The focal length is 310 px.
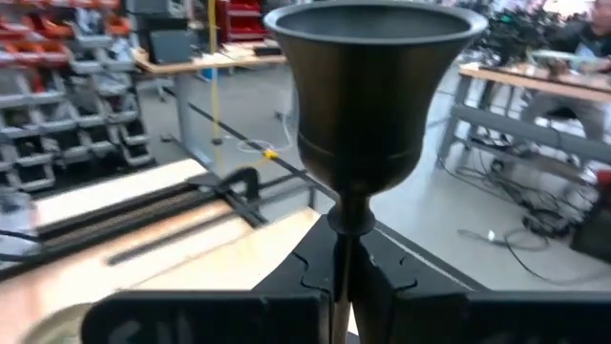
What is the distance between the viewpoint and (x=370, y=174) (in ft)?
0.24

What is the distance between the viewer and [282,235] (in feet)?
1.03

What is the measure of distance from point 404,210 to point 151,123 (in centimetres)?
248.2

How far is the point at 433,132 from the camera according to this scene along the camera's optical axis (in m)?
3.37

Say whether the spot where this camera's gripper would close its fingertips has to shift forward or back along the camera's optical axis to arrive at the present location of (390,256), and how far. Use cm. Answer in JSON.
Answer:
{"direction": "back", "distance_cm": 3.6}

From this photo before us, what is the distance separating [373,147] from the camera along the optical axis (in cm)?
6.9

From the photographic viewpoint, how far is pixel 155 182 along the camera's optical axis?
642 millimetres

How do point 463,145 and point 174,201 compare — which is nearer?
point 174,201

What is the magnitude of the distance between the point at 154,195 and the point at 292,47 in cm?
58.8

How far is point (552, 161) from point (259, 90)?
3.35 m

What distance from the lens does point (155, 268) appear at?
454 millimetres

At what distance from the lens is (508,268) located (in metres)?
1.65

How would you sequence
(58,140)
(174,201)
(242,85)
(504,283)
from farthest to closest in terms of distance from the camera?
(242,85), (58,140), (504,283), (174,201)

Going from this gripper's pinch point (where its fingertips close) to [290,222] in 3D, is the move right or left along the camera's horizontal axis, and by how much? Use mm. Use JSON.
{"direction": "left", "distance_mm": 27}

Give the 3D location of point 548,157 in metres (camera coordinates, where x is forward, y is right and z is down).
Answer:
(2.362, 1.857, -0.131)

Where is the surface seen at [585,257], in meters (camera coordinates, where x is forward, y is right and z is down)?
(1.755, 1.591, 0.472)

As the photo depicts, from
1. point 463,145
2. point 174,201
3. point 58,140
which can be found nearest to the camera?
point 174,201

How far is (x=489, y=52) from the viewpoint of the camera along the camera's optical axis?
8.019 feet

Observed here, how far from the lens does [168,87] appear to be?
3.94 meters

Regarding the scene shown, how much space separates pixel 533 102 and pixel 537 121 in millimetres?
159

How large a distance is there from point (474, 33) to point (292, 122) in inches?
130.19

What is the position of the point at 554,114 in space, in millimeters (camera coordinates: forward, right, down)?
(2250, 1811, -439)

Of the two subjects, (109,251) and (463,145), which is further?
(463,145)

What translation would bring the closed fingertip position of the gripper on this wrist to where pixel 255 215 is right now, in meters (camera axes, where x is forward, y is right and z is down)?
(0.444, -0.100, 0.054)

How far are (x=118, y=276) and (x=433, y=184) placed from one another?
7.602 feet

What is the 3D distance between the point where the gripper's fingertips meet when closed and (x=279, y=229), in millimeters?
221

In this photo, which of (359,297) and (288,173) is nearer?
(359,297)
